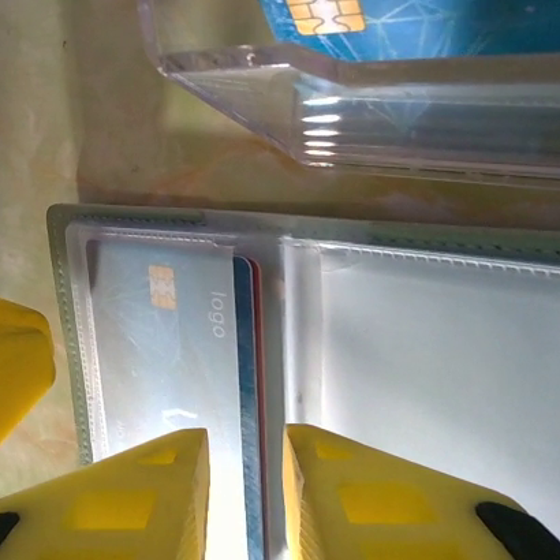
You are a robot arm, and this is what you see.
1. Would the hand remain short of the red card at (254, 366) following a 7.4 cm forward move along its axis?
no
